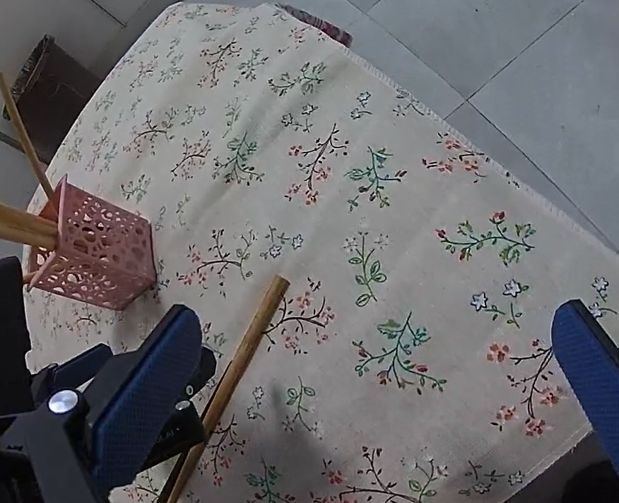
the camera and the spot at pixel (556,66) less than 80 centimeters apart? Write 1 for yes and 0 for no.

1

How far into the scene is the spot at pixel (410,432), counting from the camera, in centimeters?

approx. 22.2 centimeters

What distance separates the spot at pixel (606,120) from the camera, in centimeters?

approx. 42.6 centimeters

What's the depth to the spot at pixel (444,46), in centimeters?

approx. 59.0 centimeters

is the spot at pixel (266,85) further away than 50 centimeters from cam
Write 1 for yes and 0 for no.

0

